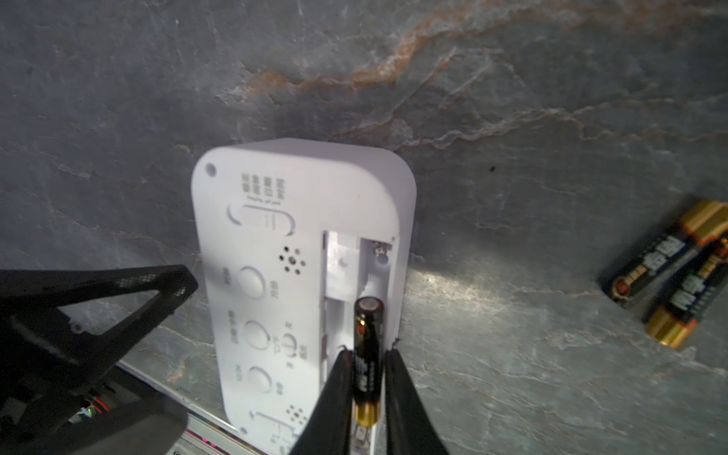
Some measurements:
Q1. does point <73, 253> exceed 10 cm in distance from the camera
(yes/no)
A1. Yes.

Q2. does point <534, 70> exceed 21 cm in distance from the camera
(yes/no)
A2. No.

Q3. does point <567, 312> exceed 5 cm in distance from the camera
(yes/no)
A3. Yes.

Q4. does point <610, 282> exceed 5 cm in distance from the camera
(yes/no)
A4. Yes.

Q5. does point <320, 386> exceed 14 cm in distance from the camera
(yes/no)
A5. No.

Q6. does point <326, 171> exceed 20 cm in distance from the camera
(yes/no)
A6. No.

